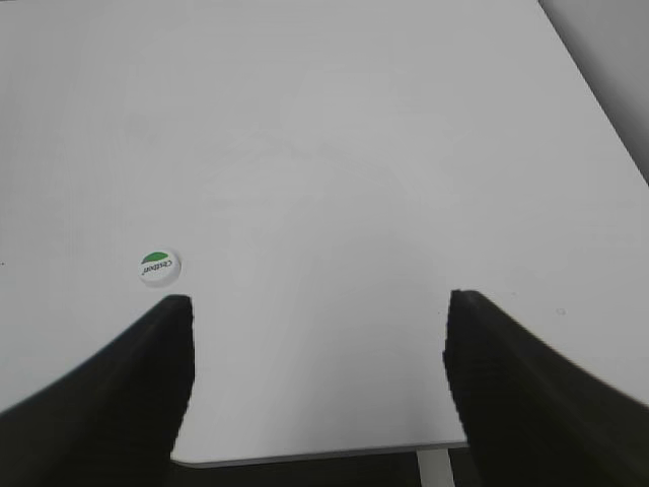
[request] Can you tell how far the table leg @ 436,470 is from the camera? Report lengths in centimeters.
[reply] 33.6cm.
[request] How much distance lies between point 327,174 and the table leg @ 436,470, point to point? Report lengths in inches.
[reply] 10.1in.
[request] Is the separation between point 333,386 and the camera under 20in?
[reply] Yes.
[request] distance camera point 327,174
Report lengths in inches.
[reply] 18.1in.
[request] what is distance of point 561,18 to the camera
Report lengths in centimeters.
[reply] 62.0cm.
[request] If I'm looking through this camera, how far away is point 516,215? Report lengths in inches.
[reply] 16.9in.
